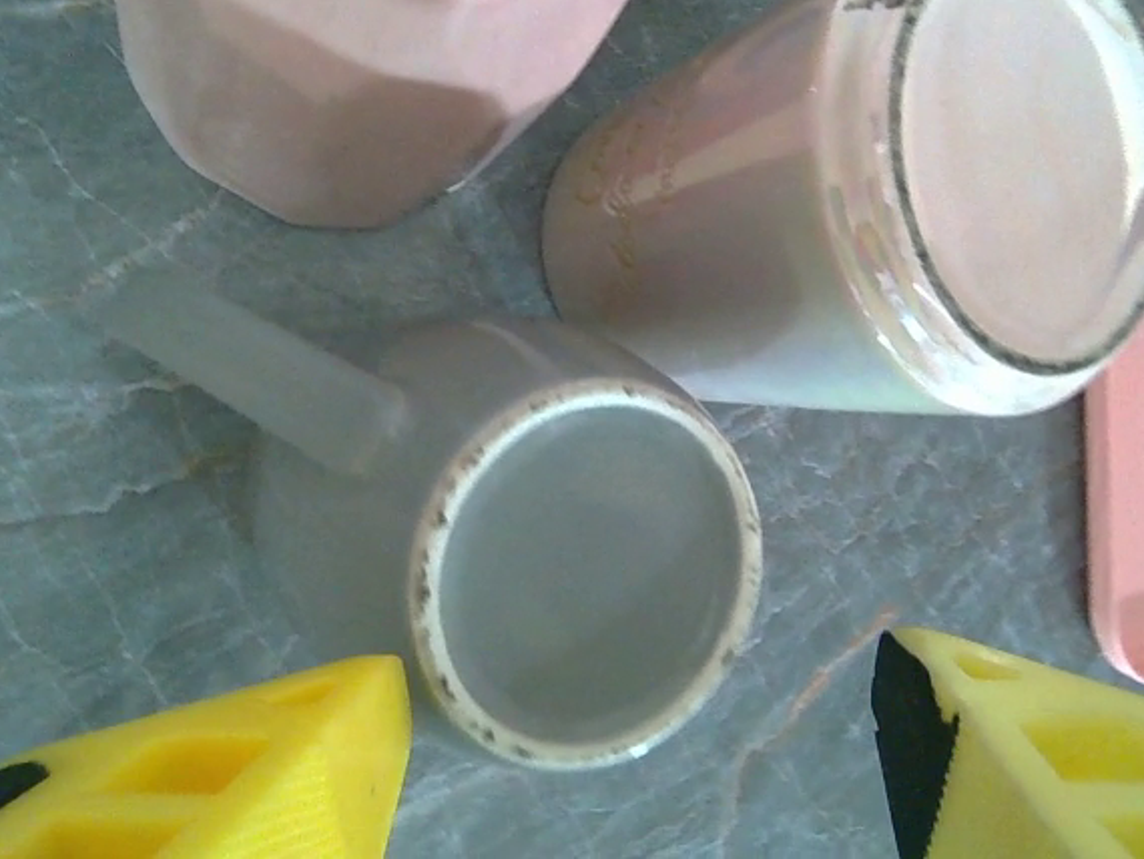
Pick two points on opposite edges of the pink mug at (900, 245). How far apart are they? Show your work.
Actual span: about 7.9 cm
Endpoints: (755, 27), (1014, 414)
Apparent span = sqrt((1014 - 755)^2 + (414 - 27)^2) = 466 px
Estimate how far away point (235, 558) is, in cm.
17.7
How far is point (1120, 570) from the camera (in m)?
0.325
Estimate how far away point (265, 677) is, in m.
0.180
